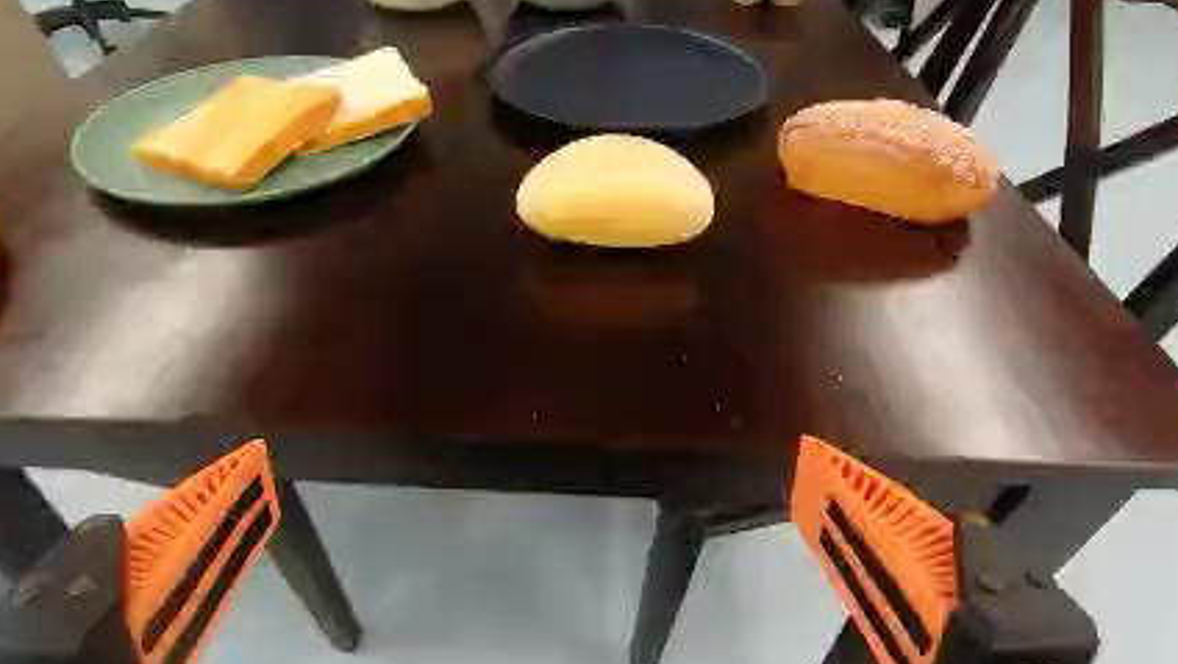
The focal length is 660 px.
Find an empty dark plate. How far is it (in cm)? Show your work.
Location: (626, 73)
Edges: (490, 77), (765, 77)
Apparent span = 765 - 490 = 275 px
True span: about 24.6 cm
Distance from the camera = focal length * true span / apparent span = 660 * 24.6 / 275 = 59.0 cm
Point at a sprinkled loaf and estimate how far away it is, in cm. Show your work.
Location: (887, 159)
Edges: (875, 211), (902, 103)
Apparent span = sqrt((902 - 875)^2 + (211 - 103)^2) = 111 px
True span: about 7.1 cm
Distance from the camera = focal length * true span / apparent span = 660 * 7.1 / 111 = 42.2 cm
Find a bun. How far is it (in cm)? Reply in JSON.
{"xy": [612, 195], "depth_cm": 38.3}
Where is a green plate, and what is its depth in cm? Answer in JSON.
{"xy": [118, 148], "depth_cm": 50.2}
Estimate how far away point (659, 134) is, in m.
0.517
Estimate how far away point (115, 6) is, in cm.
282.7
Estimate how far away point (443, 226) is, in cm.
43.1
